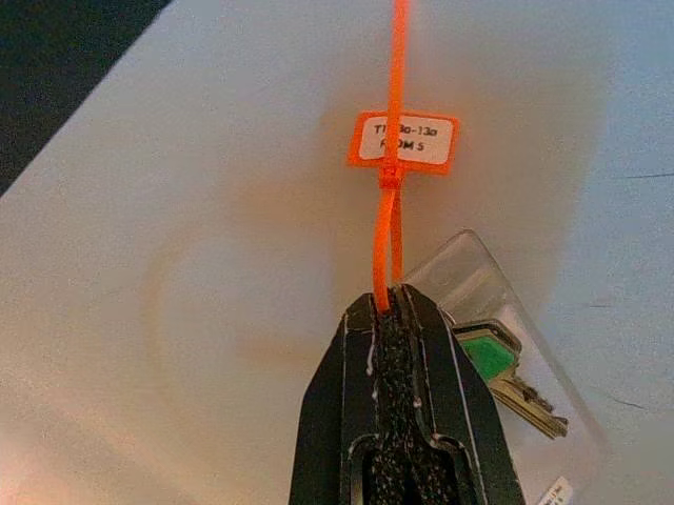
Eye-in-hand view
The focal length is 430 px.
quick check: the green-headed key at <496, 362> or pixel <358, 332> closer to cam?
pixel <358, 332>

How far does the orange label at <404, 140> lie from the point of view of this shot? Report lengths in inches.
3.8 in

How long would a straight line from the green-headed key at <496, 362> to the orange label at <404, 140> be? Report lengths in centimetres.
6.2 cm

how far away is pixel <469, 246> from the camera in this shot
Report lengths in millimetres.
107 mm

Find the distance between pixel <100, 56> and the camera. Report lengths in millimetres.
107 mm

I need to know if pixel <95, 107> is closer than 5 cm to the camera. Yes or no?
no

